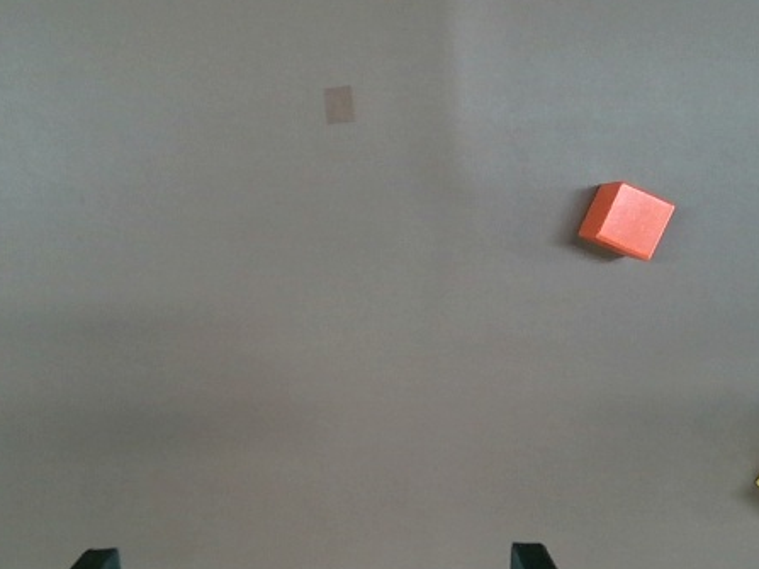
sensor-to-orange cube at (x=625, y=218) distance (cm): 52.5
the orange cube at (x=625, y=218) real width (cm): 5.9
